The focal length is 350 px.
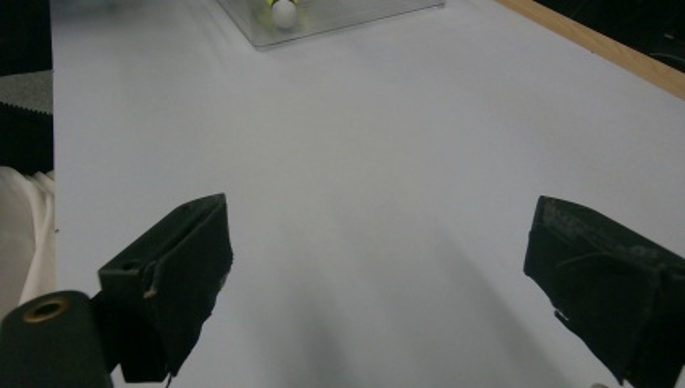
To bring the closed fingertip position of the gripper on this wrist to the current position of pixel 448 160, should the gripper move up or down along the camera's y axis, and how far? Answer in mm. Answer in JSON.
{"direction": "up", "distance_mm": 31}

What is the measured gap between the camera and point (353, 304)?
19.1 cm

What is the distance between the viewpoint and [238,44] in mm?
363

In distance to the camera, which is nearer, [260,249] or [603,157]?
[260,249]

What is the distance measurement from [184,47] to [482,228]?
0.333m

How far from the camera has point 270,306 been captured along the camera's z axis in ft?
0.623

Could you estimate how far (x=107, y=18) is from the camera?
0.400 meters

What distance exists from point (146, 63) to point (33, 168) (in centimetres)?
14.8

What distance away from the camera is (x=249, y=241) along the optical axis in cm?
21.5

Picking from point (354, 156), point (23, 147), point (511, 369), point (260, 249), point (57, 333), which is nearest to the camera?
point (57, 333)

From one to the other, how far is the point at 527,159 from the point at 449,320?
0.148 m

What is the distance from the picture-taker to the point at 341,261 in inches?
8.19

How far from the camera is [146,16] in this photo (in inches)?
15.82

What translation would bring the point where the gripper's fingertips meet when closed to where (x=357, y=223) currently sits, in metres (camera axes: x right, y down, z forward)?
(0.001, 0.013, 0.112)

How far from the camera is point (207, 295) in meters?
0.079

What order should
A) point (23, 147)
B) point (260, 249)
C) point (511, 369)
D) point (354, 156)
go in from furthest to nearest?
point (23, 147) → point (354, 156) → point (260, 249) → point (511, 369)

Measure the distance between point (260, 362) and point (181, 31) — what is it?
0.359 metres

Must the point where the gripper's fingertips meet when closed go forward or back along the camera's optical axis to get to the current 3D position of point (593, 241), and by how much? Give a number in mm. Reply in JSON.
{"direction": "back", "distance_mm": 41}

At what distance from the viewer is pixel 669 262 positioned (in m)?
0.062

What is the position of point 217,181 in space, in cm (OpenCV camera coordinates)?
(-8.7, -0.8, 24.5)

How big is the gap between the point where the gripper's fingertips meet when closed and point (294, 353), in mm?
101

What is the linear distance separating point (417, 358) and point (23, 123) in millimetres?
410

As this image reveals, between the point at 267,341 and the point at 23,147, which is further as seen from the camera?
the point at 23,147

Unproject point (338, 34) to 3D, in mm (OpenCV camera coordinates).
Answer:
(-4, -172, 380)

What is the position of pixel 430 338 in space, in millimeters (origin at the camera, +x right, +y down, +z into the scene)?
(46, 75, 180)

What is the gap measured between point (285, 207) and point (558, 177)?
0.647 ft
